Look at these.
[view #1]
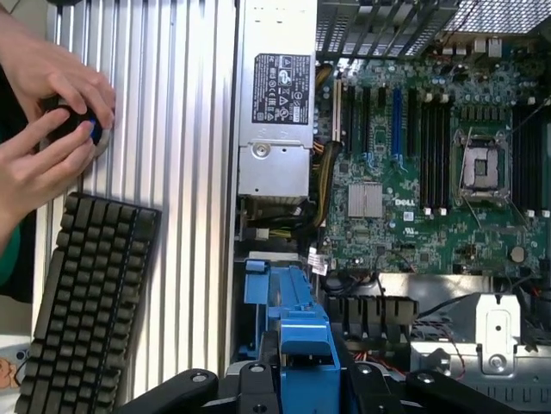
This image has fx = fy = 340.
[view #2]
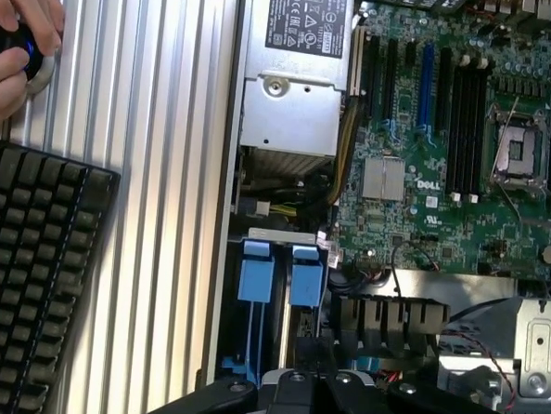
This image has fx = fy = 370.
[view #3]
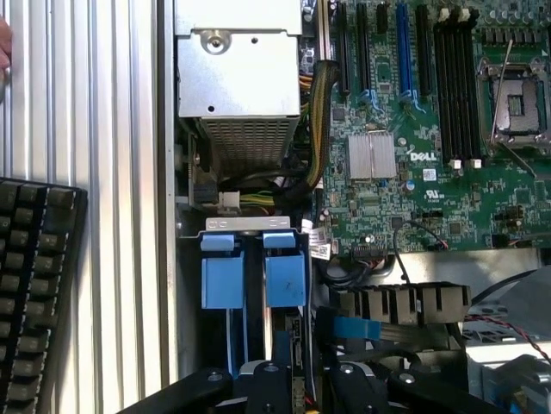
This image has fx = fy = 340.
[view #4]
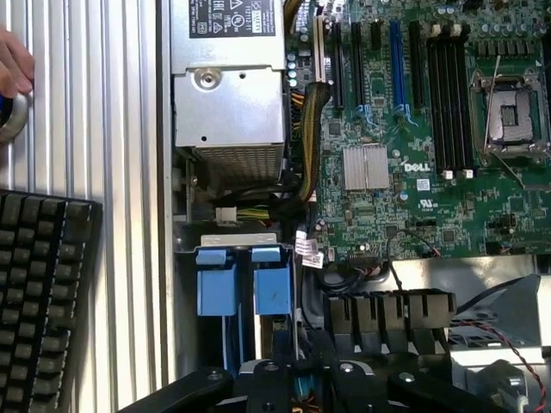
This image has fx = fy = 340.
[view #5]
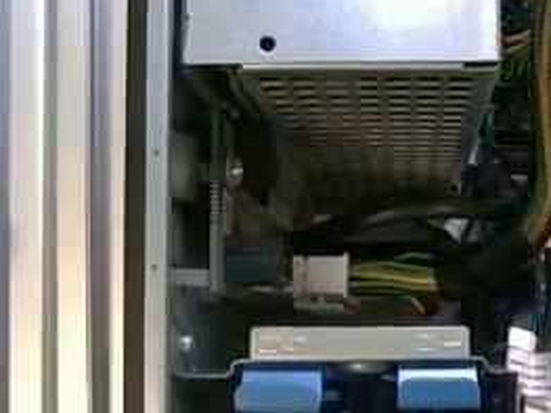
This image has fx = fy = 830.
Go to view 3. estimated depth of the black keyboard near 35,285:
28.1 cm.
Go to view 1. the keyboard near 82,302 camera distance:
42.3 cm.
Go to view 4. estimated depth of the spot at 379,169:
32.8 cm.
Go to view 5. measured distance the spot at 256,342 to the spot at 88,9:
23.1 cm.
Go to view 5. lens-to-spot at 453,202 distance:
22.1 cm.
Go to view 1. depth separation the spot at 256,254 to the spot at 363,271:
13.2 cm.
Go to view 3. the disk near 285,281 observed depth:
17.5 cm.
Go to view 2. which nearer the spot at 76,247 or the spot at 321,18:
The spot at 321,18.
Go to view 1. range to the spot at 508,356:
35.8 cm.
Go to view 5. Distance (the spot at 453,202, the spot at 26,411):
20.2 cm.
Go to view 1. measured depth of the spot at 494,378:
35.7 cm.
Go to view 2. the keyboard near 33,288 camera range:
33.4 cm.
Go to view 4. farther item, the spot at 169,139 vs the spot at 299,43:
The spot at 299,43.
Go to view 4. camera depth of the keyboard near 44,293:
31.4 cm.
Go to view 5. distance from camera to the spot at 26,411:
33.6 cm.
